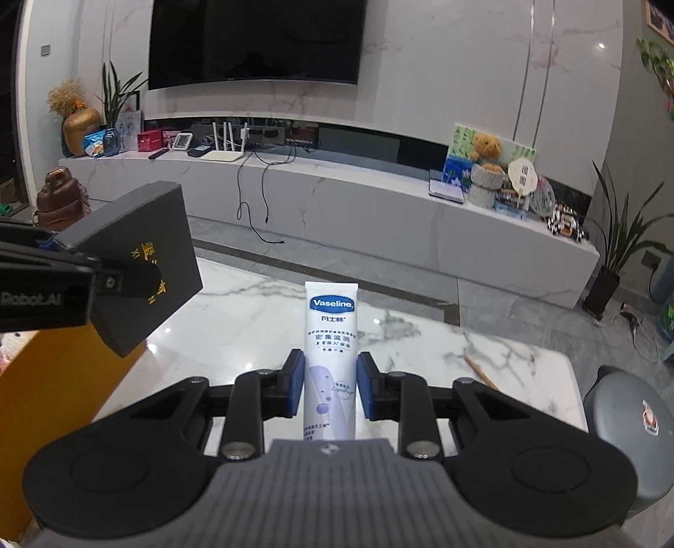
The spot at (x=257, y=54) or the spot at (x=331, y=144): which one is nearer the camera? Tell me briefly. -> Closer: the spot at (x=257, y=54)
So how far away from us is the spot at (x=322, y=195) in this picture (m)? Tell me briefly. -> Depth: 1.23m.
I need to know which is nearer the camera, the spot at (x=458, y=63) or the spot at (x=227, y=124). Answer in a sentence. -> The spot at (x=458, y=63) is closer to the camera.
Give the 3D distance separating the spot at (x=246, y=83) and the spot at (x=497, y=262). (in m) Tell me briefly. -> Somewhere around 1.41m.
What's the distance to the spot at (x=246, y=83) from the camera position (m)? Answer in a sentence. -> It's roughly 1.28m from the lens.
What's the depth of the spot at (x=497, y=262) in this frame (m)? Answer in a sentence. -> It's about 1.15m away.
